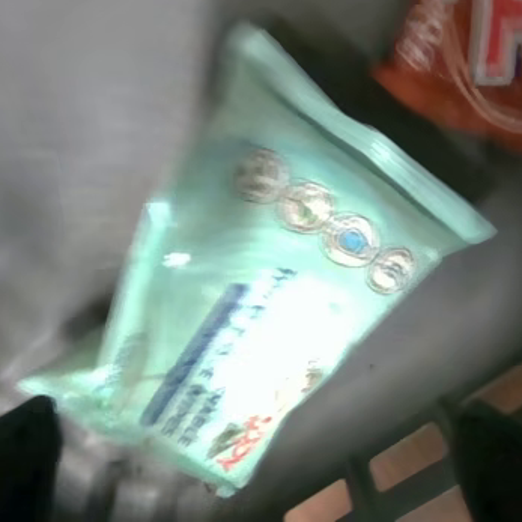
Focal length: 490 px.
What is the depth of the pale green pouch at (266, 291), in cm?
14.1
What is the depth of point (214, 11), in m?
0.132
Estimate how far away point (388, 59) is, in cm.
13.5
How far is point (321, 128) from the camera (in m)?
0.127
